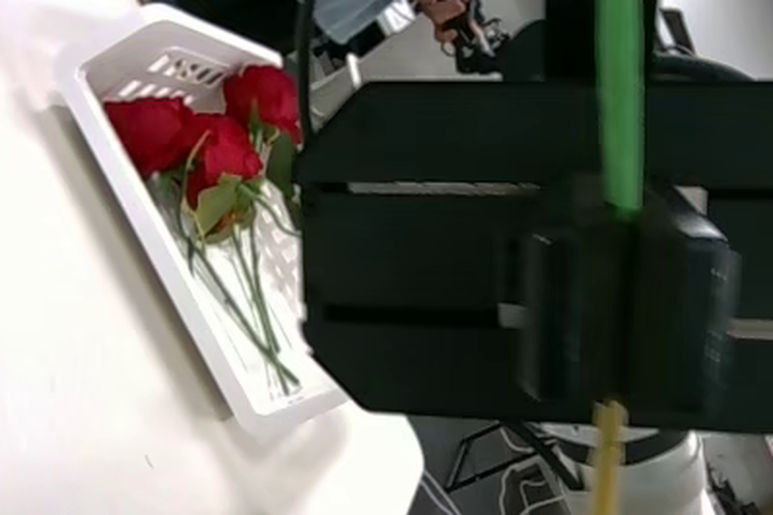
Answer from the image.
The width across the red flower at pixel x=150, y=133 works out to 6.7 cm.
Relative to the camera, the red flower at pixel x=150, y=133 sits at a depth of 63.9 cm.
